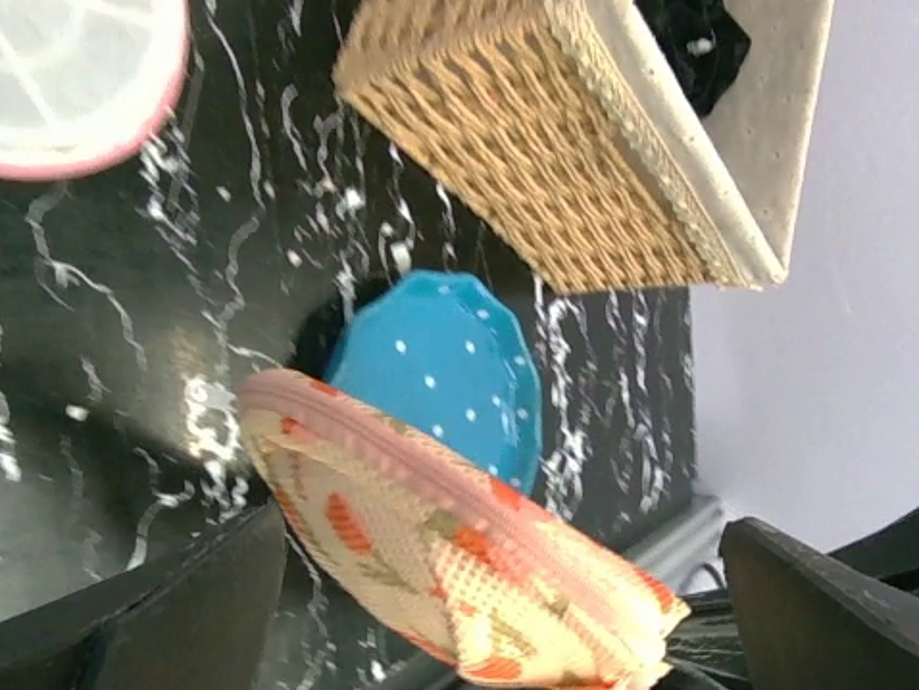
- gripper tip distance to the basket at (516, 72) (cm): 29.1
